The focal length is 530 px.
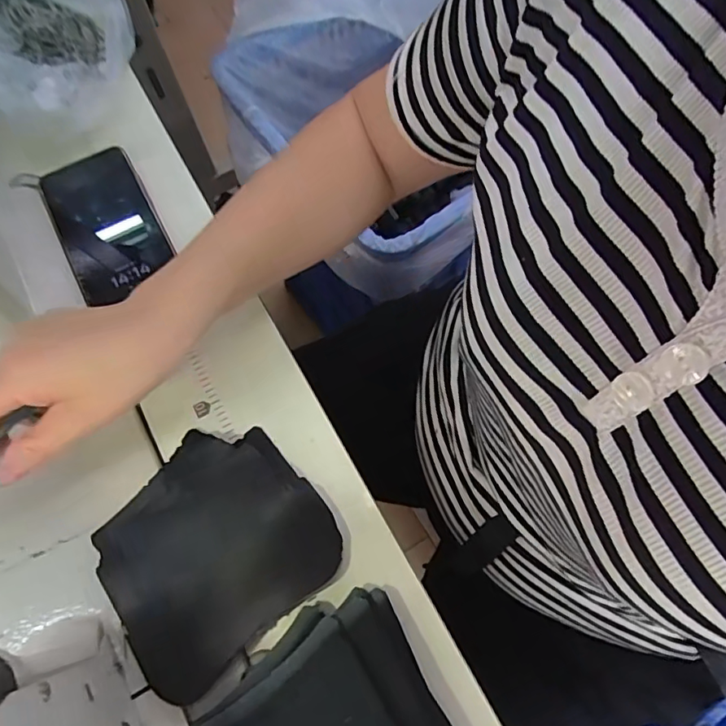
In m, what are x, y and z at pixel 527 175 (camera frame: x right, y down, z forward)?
(0.074, -0.084, 0.237)

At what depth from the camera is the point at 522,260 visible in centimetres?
23.4

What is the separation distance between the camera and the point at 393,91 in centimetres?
32.7

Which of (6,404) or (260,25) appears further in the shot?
(260,25)

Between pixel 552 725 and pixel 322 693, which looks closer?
pixel 322 693

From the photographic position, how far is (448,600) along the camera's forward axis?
46.1 cm

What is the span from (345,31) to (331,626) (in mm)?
896

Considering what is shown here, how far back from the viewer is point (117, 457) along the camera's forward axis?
1.172 feet

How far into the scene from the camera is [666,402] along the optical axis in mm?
199

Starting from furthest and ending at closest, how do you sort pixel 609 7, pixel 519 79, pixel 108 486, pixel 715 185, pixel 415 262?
pixel 415 262, pixel 108 486, pixel 519 79, pixel 609 7, pixel 715 185

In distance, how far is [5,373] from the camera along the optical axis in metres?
0.274

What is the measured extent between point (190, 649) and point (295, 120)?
2.626 feet

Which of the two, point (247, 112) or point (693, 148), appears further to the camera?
point (247, 112)

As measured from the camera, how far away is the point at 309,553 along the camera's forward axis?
1.091ft

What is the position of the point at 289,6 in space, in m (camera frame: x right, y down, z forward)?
(-0.109, -0.527, 0.780)

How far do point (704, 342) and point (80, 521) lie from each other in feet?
1.176

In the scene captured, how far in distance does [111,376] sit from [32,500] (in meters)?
0.120

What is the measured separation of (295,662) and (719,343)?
0.878ft

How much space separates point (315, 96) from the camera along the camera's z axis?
35.00 inches

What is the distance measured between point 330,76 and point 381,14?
0.399ft

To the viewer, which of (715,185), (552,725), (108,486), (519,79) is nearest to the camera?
(715,185)

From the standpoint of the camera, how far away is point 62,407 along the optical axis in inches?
11.74

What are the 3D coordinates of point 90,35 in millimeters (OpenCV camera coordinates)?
(-256, -308, 497)
